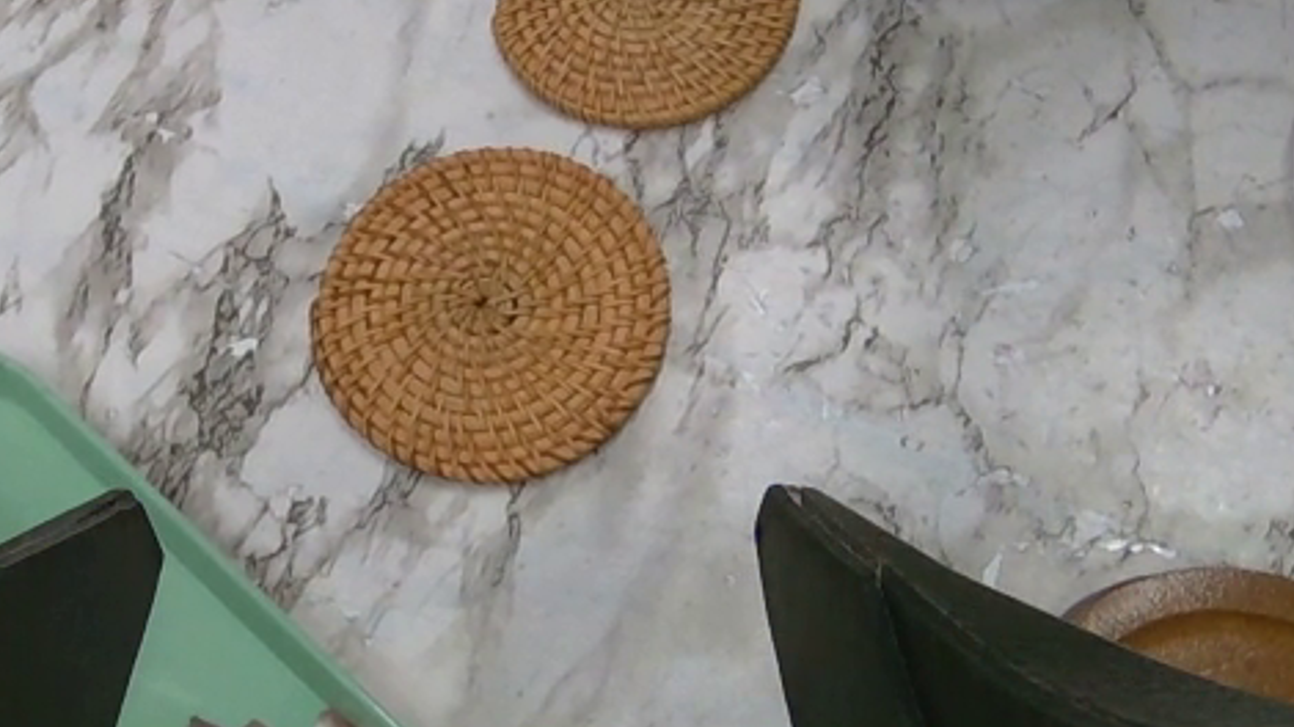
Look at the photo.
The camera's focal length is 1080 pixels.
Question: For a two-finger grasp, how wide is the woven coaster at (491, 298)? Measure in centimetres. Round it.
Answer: Approximately 11 cm.

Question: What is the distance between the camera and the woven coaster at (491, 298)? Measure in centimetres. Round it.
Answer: Depth: 32 cm.

